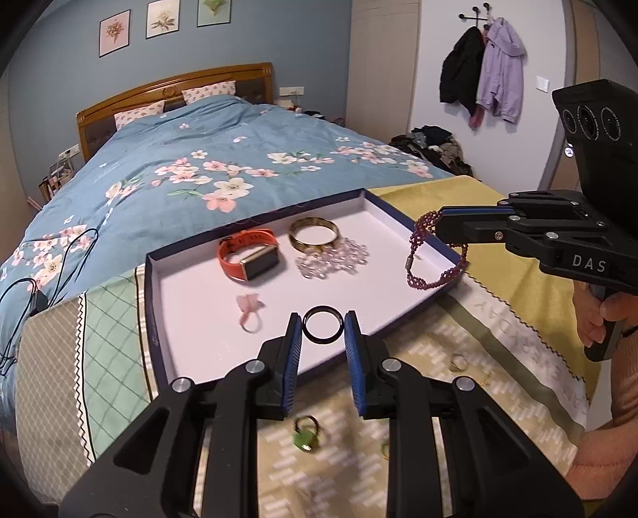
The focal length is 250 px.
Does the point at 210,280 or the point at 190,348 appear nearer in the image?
the point at 190,348

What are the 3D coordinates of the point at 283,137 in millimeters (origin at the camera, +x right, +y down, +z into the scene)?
(-169, -523, 978)

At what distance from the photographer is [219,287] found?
22.9 centimetres

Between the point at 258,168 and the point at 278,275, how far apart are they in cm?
56.9

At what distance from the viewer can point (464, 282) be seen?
247mm

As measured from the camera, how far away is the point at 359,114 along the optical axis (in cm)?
222.2

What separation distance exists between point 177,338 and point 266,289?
0.322 feet

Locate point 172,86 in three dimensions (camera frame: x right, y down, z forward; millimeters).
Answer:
(-1205, -1372, 1335)

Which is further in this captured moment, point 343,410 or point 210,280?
point 210,280

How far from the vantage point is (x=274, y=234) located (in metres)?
0.291

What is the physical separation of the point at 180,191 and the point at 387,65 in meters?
2.133

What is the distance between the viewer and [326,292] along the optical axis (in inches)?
9.14

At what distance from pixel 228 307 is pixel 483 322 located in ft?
0.824

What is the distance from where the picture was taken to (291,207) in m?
0.294

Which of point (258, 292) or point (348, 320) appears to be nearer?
point (348, 320)

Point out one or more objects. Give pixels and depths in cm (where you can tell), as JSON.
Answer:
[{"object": "green ring", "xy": [306, 434]}, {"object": "black ring", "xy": [322, 326]}, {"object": "orange watch", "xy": [249, 255]}, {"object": "cloth", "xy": [478, 415], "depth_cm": 5.1}, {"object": "little pink ring", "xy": [249, 310]}, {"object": "white tray", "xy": [191, 310], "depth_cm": 20.5}]

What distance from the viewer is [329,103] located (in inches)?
87.98

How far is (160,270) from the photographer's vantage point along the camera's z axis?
23.1cm
